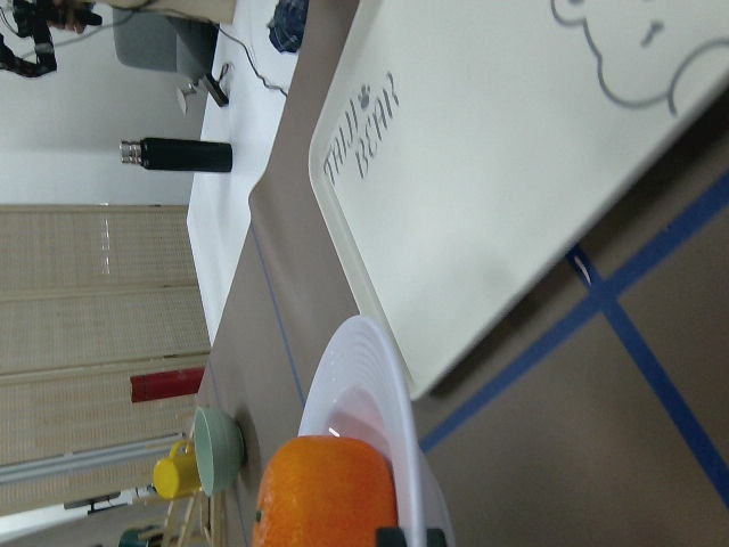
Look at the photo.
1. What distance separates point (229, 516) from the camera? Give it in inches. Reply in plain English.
The distance between the lens and point (229, 516) is 37.4 inches.
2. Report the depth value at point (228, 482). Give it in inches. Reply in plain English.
The camera sees point (228, 482) at a depth of 32.0 inches.
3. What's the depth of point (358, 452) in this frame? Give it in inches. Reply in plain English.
The camera is separated from point (358, 452) by 7.2 inches.
